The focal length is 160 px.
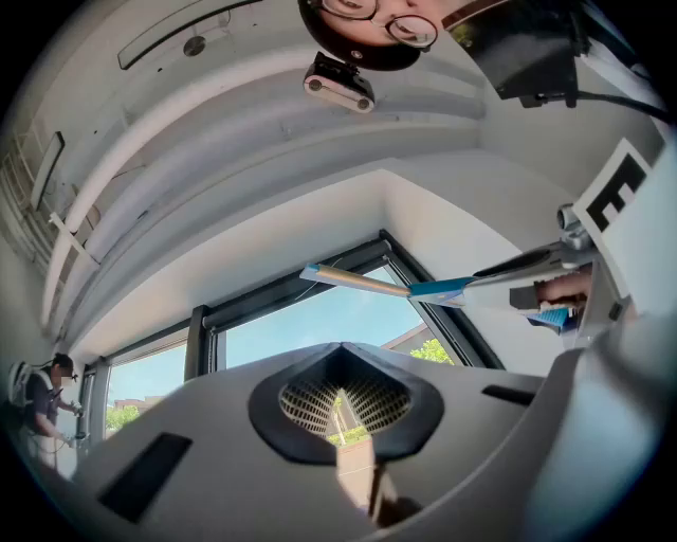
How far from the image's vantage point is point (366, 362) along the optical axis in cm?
7.8

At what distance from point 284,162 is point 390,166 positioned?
1.070ft

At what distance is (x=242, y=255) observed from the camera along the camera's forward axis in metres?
0.482

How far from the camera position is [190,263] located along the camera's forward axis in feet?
1.361

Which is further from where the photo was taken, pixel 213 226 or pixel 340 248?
pixel 340 248

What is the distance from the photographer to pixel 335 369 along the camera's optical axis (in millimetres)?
95

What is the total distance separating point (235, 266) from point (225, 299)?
0.654 feet

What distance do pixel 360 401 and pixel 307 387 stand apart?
0.041 m

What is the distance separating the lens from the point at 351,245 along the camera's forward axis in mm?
634

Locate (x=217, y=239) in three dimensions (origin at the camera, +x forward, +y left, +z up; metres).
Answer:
(0.408, 0.360, 0.089)

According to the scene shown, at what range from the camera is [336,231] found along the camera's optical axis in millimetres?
559

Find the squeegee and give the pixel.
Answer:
(364, 281)

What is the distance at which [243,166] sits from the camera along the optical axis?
1.303ft

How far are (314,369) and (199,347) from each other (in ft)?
2.161

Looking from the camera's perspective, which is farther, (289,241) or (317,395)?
(289,241)

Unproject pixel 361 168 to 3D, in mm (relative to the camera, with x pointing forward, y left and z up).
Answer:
(442, -72, 311)

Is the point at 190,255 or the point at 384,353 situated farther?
the point at 190,255

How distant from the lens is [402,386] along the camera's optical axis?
0.187 ft
